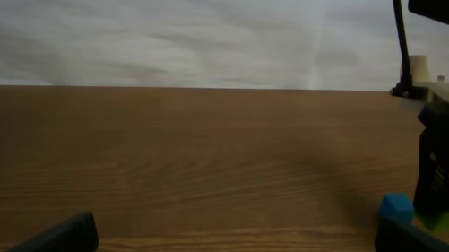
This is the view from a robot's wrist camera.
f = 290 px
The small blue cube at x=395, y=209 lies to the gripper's right.
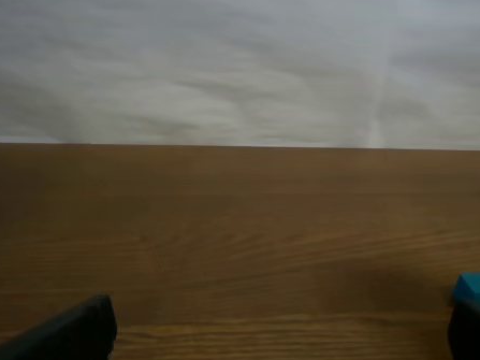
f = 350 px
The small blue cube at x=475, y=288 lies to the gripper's right.
